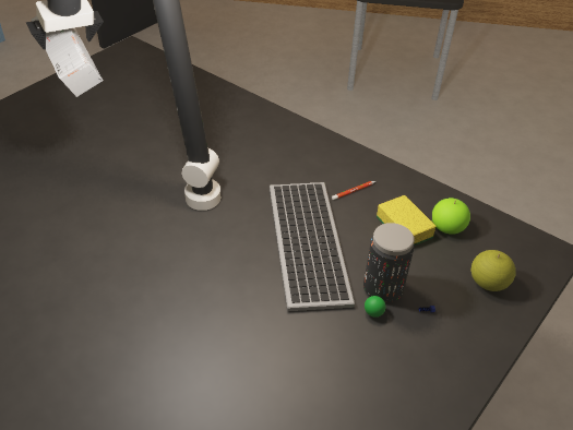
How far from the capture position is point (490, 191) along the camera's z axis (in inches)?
95.30

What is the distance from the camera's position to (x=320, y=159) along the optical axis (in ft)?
5.107

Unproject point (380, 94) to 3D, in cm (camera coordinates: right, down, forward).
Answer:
(42.7, -55.2, 288.3)

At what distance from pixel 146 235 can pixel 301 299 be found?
1.241 ft

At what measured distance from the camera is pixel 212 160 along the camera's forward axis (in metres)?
1.361

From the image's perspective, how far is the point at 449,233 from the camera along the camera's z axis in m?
1.362

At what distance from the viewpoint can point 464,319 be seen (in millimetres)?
1223

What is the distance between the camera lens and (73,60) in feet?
3.937

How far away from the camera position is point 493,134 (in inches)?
105.55

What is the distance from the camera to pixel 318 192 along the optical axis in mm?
1443

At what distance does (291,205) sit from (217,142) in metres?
0.313

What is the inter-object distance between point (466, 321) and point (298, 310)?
0.317 meters

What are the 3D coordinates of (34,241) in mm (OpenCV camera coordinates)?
(-548, 59, 1324)

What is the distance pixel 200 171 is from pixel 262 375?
459mm
